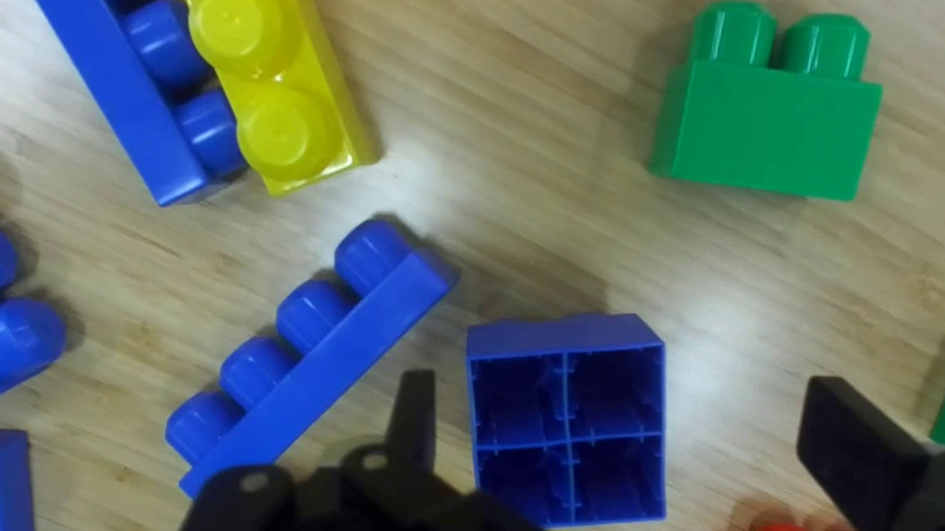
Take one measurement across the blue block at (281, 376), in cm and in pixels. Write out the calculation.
True size ≈ 12.1 cm
Edges: (191, 465), (414, 247)
Apparent size = sqrt((414 - 191)^2 + (465 - 247)^2) = 312 px
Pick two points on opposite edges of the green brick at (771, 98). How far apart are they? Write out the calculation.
True size ≈ 6.8 cm
Edges: (667, 84), (876, 113)
Apparent size = sqrt((876 - 667)^2 + (113 - 84)^2) = 211 px
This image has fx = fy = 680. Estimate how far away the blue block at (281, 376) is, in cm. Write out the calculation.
Depth = focal length * true size / apparent size = 680 * 12.1 / 312 = 26.4 cm
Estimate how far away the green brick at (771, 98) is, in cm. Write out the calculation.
Depth = focal length * true size / apparent size = 680 * 6.8 / 211 = 21.9 cm
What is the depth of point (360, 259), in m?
0.24
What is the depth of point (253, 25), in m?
0.19
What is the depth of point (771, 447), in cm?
28.9
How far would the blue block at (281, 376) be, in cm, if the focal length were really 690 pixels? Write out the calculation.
Depth = focal length * true size / apparent size = 690 * 12.1 / 312 = 26.8 cm
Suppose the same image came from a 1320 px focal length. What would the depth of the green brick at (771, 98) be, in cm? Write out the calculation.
Depth = focal length * true size / apparent size = 1320 * 6.8 / 211 = 42.5 cm
